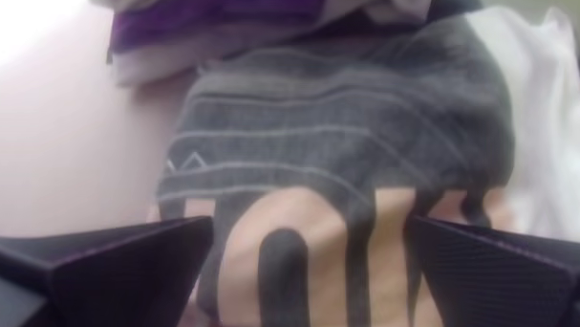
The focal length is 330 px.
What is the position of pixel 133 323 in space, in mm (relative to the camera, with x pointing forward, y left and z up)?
(64, 37, -38)

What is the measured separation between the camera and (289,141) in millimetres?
124

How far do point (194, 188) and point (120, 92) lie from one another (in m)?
0.191

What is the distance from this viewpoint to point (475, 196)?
0.342ft

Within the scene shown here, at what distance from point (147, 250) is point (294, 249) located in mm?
49

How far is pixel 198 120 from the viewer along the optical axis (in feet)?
0.470

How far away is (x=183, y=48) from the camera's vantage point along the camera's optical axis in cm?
23.4

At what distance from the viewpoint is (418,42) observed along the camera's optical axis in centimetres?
15.0

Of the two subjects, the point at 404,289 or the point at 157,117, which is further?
the point at 157,117

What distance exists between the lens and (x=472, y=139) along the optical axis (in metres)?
0.106

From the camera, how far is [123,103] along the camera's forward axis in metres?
0.256

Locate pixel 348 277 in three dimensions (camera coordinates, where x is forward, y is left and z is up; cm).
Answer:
(10.7, -1.9, -3.9)

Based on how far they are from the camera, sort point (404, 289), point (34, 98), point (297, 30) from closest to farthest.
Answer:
1. point (404, 289)
2. point (297, 30)
3. point (34, 98)

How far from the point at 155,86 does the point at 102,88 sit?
0.066 metres

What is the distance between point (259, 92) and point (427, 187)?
82 millimetres

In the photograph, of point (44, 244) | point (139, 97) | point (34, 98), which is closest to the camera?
point (44, 244)

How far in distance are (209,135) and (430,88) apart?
3.66 inches

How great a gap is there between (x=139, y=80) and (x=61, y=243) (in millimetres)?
221

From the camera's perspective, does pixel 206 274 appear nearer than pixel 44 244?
No

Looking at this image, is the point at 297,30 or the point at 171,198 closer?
the point at 171,198

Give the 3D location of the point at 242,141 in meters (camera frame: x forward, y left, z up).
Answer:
(0.132, 0.019, 0.009)

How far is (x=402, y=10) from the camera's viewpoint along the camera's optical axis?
0.673ft

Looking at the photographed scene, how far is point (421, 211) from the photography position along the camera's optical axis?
0.105 metres
